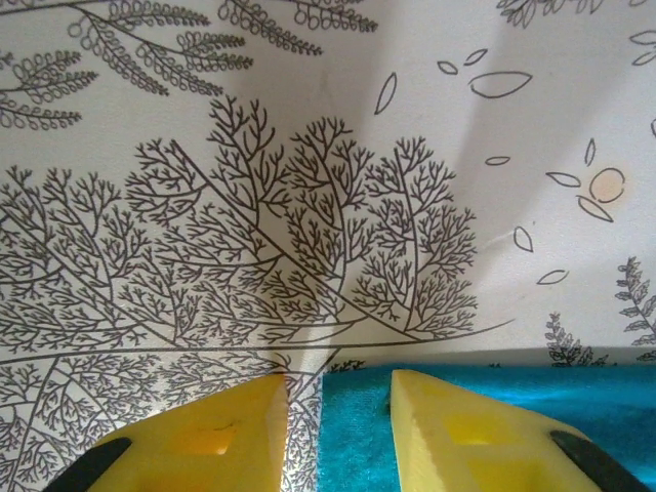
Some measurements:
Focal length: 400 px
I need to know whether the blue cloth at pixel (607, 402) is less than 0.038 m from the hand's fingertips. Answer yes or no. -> no
